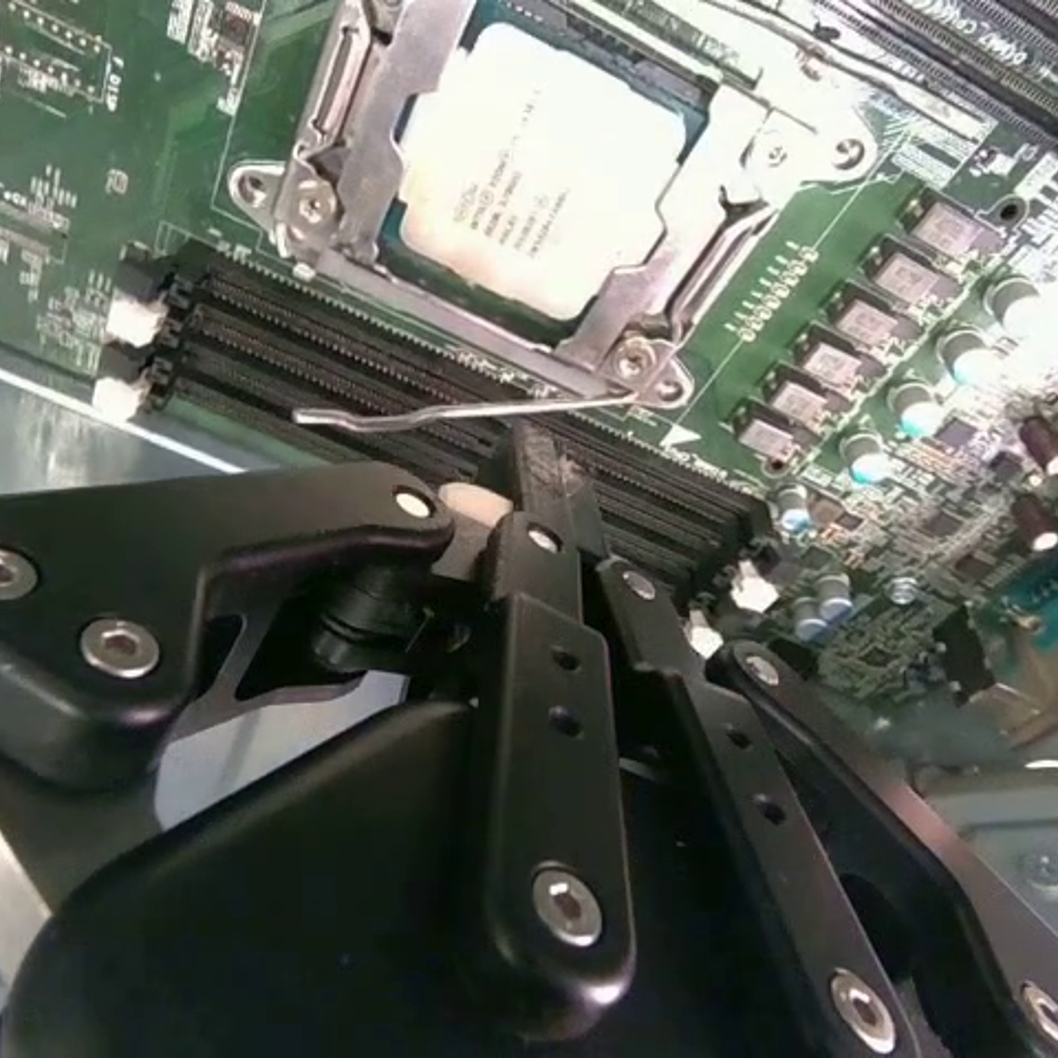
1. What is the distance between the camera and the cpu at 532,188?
15.7cm
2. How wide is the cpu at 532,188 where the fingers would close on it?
4.9cm
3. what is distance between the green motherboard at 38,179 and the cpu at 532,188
10.1cm
